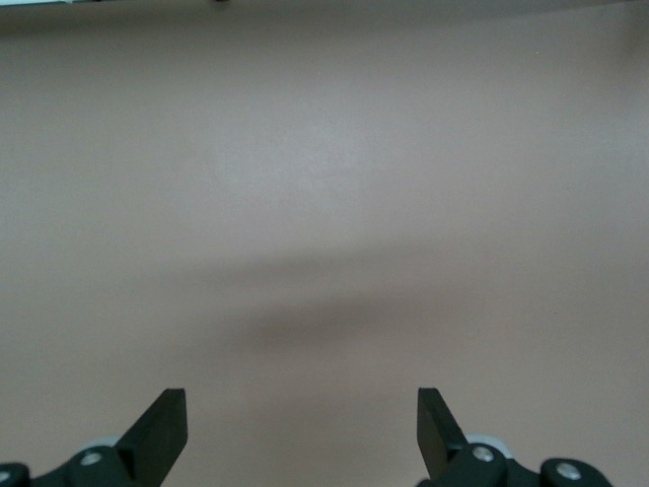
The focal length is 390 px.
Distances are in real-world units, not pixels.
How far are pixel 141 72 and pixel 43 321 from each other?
336 millimetres

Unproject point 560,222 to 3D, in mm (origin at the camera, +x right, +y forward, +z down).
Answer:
(301, 505, -33)

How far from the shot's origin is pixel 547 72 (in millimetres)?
488

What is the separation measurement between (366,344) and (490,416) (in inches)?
7.78

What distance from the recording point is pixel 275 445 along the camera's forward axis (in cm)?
53.0

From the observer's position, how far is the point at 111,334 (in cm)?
50.0

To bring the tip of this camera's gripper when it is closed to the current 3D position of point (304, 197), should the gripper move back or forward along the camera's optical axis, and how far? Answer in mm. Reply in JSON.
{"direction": "forward", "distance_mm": 329}

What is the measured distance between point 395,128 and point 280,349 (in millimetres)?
319

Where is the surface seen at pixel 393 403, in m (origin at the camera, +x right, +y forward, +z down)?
(0.089, 0.526, 0.209)

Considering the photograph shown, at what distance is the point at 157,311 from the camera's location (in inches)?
19.67

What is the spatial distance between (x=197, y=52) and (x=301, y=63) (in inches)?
5.07

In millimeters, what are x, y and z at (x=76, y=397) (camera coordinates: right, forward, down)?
(-327, 507, 194)

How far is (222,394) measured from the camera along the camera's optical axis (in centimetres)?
51.6

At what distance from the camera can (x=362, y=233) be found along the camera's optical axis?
50.0 centimetres

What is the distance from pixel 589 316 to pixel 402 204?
0.296 meters

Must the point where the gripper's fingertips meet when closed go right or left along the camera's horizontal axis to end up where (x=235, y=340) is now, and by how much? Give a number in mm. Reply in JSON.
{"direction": "left", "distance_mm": 109}

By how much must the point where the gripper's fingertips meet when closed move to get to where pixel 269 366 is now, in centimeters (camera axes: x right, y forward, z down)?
(-6.6, 35.1, 9.4)

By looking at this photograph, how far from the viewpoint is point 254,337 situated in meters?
0.510

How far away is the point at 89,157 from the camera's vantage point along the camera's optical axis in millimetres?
479

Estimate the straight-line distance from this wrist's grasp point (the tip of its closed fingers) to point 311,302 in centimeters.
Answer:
34.4

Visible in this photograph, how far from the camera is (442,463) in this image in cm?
11.2

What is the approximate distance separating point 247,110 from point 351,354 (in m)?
0.338
